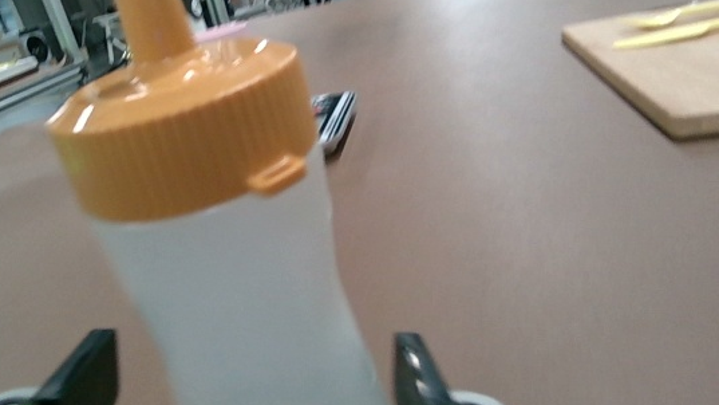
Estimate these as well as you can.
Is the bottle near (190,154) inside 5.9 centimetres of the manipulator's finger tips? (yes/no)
No

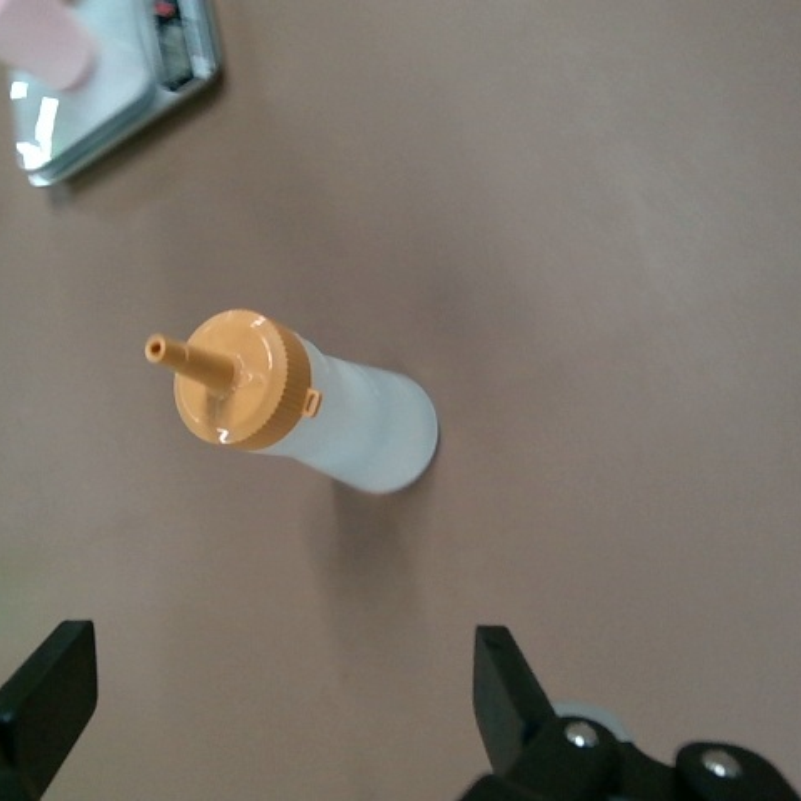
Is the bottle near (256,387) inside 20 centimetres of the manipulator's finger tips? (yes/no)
Yes

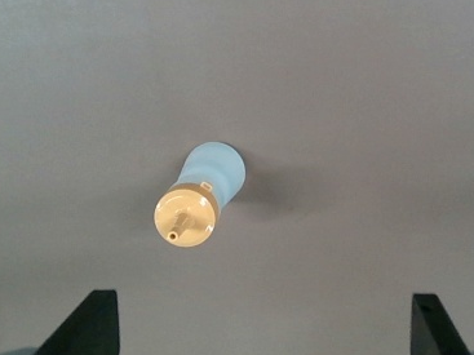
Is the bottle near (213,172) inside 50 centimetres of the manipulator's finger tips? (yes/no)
Yes

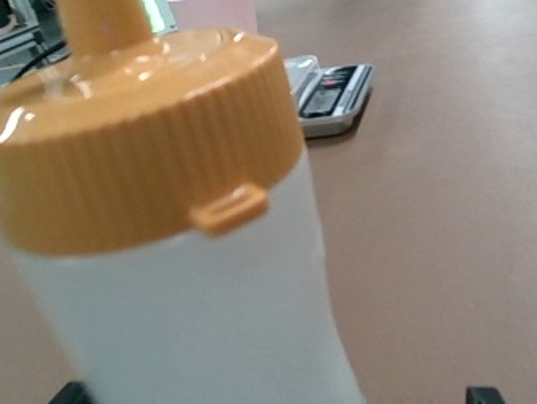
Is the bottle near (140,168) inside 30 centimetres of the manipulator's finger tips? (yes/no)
Yes

